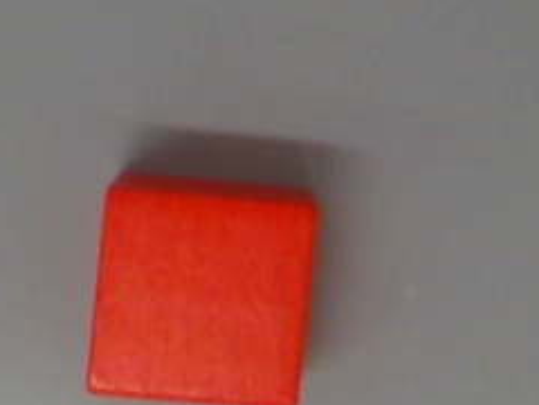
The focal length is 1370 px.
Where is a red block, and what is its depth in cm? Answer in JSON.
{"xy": [205, 266], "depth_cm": 28.3}
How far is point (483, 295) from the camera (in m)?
0.305
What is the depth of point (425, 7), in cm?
30.0
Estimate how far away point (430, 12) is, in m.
0.300
